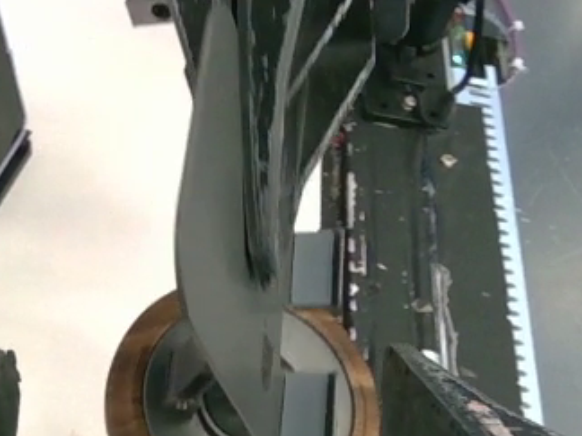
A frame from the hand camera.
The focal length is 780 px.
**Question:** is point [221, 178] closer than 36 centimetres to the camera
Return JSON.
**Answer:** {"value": true}

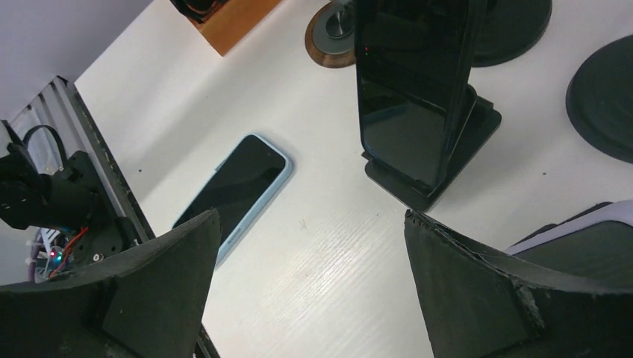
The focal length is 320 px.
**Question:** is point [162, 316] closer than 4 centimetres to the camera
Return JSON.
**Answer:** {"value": false}

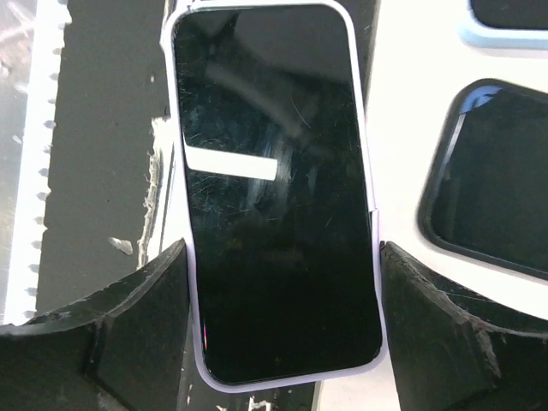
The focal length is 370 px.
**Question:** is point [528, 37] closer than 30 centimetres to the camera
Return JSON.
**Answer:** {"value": true}

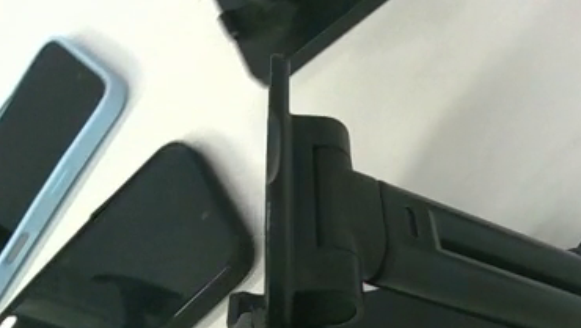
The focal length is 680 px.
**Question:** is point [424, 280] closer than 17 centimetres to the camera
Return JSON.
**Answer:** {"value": true}

